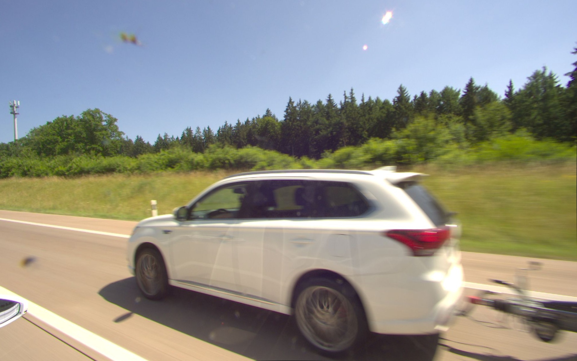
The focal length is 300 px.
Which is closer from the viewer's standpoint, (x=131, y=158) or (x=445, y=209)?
(x=445, y=209)

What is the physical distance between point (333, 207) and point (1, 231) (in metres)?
13.5

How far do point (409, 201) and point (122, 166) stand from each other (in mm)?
40276

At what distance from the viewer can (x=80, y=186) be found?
28357mm

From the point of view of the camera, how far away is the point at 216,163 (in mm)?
27694

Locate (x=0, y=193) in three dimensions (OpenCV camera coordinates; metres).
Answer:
(-36.22, 0.89, 37.04)

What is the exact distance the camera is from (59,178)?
3724 cm

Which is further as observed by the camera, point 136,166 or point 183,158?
point 136,166

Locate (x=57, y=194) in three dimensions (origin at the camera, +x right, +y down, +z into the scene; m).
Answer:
(-22.90, 0.79, 29.23)

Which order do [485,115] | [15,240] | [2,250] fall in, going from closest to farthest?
[2,250] → [15,240] → [485,115]

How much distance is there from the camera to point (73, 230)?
10960mm

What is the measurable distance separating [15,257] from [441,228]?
857 cm

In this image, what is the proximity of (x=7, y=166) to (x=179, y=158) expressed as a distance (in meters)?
51.1

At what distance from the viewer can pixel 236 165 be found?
2590 cm

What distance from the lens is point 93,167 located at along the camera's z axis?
38.5 metres

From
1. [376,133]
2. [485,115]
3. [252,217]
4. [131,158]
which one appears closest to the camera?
[252,217]

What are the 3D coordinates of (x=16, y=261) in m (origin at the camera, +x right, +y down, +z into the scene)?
(-5.75, 1.54, 6.22)

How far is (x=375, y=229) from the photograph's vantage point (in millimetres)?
2458

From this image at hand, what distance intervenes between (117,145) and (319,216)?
90.1 metres

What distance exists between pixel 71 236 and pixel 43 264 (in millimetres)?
4060

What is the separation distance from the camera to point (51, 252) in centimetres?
703

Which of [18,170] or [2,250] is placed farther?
[18,170]

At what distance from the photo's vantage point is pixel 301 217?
303cm
